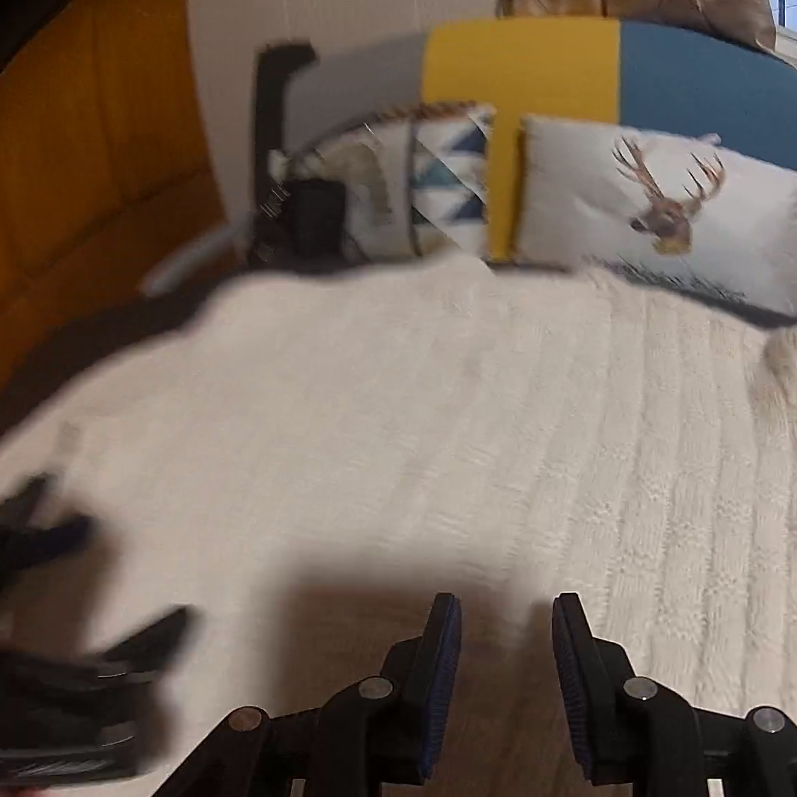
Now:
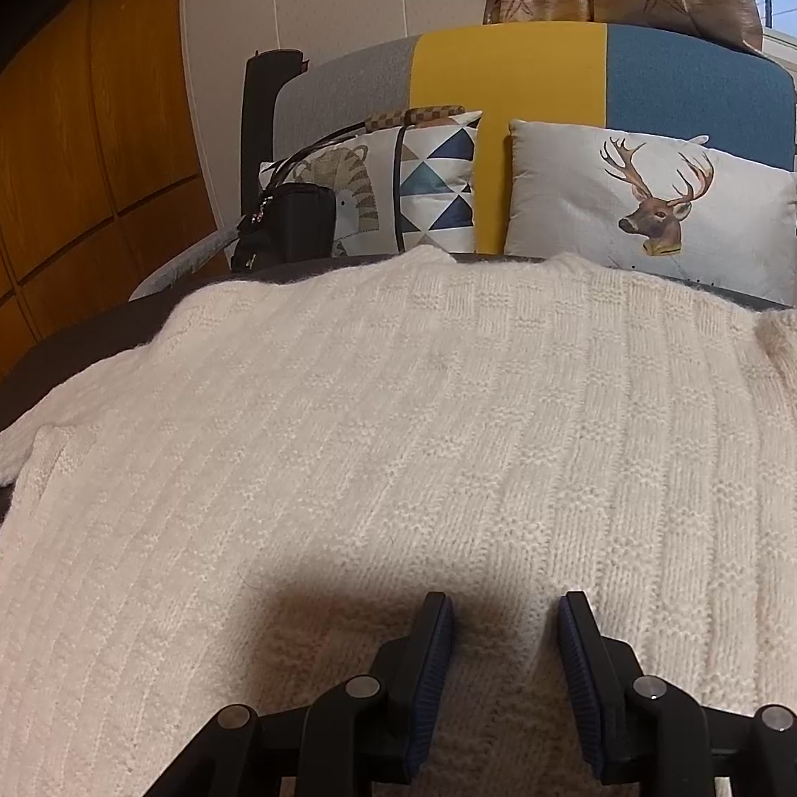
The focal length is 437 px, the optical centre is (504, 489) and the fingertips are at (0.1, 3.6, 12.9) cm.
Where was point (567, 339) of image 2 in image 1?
[591, 356]
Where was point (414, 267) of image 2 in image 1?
[449, 276]
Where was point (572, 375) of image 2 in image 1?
[594, 392]
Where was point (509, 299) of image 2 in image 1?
[539, 313]
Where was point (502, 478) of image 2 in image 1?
[529, 490]
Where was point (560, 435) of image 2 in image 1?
[582, 451]
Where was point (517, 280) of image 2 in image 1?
[547, 294]
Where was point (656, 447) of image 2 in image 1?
[665, 465]
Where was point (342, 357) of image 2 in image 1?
[383, 362]
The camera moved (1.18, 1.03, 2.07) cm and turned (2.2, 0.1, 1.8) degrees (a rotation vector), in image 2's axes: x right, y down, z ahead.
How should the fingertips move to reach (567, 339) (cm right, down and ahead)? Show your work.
Match in image 1: (591, 356)
Lens distortion: small
With the camera's turn undone = (591, 356) rotated by (-2.2, -0.1, -1.8) degrees = (585, 372)
Parallax in y = 372 - 339 = 33 px
Pixels from centre = 372 - 489 = -117 px
Depth = (focal length · move down - pixels from centre · move ahead) / parallax = (437 · 1.03 - (-117) · 2.07) / 33 = (450.11 - (-242.19)) / 33 = 692.3 / 33 = 21.0 cm
Right of the camera ≈ 3.2 cm
Down from the camera ≈ -7.6 cm
Offset = (right, down, depth) - fingertips = (3.2, -7.6, 21.0) - (0.1, 3.6, 12.9) = (3.1, -11.2, 8.1) cm
Is that point where the fingertips would close? no
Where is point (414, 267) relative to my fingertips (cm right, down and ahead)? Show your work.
Match in image 1: (449, 276)
Lens distortion: too large to triangulate
Estimated depth ≈ 25.2 cm
Right of the camera ≈ -5.8 cm
Down from the camera ≈ -14.4 cm
Offset = (right, down, depth) - fingertips = (-5.8, -14.4, 25.2) - (0.1, 3.6, 12.9) = (-5.9, -18.0, 12.3) cm
Is that point where the fingertips would close? no
